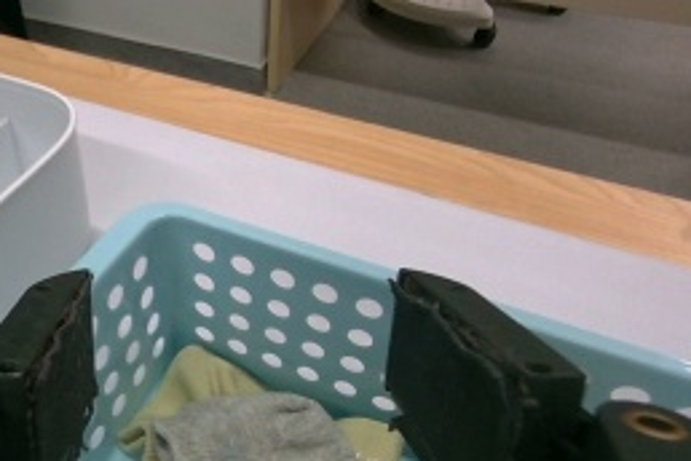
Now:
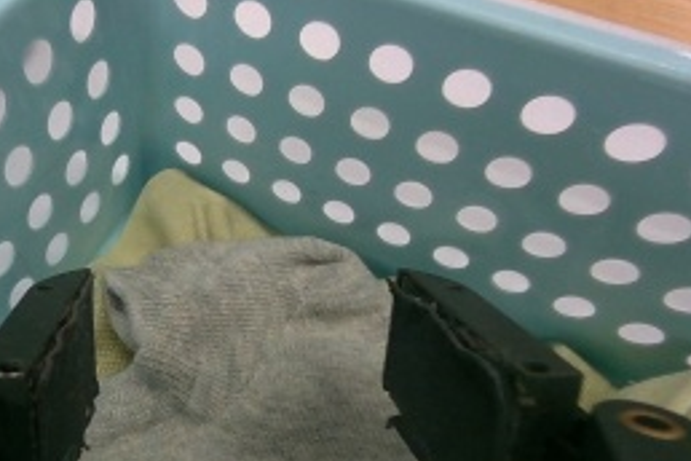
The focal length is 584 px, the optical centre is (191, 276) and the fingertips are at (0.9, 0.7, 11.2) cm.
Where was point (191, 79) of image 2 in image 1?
[205, 292]
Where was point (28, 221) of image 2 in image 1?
[104, 388]
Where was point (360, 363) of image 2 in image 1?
out of view
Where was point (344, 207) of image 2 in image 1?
[310, 371]
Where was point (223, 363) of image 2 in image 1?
out of view
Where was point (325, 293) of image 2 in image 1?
[297, 432]
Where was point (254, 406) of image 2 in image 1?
out of view
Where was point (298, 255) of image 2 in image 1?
[280, 407]
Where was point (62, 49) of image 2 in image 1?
[128, 286]
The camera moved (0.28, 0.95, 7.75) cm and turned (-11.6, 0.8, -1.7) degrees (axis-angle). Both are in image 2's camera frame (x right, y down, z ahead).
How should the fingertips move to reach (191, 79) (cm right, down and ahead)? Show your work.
Same point in image 1: (205, 292)
Lens distortion: small
Without the rotation = (205, 292) rotated by (11.6, -0.8, 1.7) degrees = (198, 173)
Disparity in y = 173 − 79 = 94 px
Pixels from centre = 173 − 276 = -103 px
Depth = (focal length × move down − pixels from centre × move ahead) / disparity = (584 × 0.95 − (-103) × 7.75) / 94 = (554.8 − (-798.25)) / 94 = 1353.05 / 94 = 14.4 cm
Right of the camera = (x − centre x) × depth / focal length = (191 − 191) × 14.4 / 584 = 0.0 cm
Down from the camera = (y − centre y) × depth / focal length = (79 − 276) × 14.4 / 584 = -4.9 cm
Offset = (right, down, depth) − fingertips = (0.0, -4.9, 14.4) − (0.9, 0.7, 11.2) = (-0.9, -5.6, 3.2) cm
Would closing now pinch that exact spot? no
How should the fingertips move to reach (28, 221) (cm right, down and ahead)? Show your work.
Same point in image 1: (104, 388)
Lens distortion: small
Without the rotation = (104, 388) rotated by (11.6, -0.8, 1.7) degrees = (96, 266)
Disparity in x = 96 − 28 = 68 px
Pixels from centre = 96 − 191 = -95 px
Depth = (focal length × move right − pixels from centre × move ahead) / disparity = (584 × 0.28 − (-95) × 7.75) / 68 = (163.52 − (-736.25)) / 68 = 899.77 / 68 = 13.2 cm
Right of the camera = (x − centre x) × depth / focal length = (28 − 191) × 13.2 / 584 = -3.7 cm
Down from the camera = (y − centre y) × depth / focal length = (221 − 276) × 13.2 / 584 = -1.2 cm
Offset = (right, down, depth) − fingertips = (-3.7, -1.2, 13.2) − (0.9, 0.7, 11.2) = (-4.6, -1.9, 2.0) cm
Would closing now pinch that exact spot? no
